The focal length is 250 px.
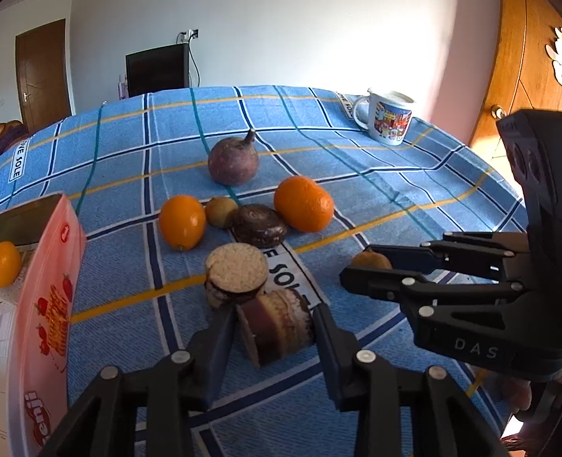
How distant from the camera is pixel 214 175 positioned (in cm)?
21.7

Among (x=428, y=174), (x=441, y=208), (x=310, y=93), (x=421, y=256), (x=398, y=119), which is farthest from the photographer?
(x=310, y=93)

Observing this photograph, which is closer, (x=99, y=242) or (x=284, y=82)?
(x=99, y=242)

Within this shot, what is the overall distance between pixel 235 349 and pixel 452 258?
0.15 meters

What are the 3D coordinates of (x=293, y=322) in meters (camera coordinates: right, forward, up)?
(0.006, 0.101, -0.041)

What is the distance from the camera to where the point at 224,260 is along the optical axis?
12.6 cm

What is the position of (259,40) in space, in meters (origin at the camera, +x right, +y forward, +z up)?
(-0.109, 1.085, 1.070)

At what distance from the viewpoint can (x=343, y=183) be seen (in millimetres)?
260

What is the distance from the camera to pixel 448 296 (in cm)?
9.2

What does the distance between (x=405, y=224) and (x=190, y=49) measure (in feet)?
5.40

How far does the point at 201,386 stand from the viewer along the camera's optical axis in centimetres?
6.3

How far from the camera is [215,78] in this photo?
1350 mm

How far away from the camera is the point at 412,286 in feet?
0.35

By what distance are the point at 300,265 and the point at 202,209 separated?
79 millimetres

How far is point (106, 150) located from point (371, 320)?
361 mm

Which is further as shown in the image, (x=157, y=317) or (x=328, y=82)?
(x=328, y=82)

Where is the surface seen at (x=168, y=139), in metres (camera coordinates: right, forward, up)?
(-0.154, 0.299, 0.126)

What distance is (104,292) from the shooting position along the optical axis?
12.6 cm

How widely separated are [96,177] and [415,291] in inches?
12.75

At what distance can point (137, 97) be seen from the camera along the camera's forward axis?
0.31 metres

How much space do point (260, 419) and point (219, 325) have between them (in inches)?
2.00

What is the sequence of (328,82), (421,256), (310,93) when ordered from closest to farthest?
(421,256), (310,93), (328,82)

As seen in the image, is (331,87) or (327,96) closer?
(327,96)
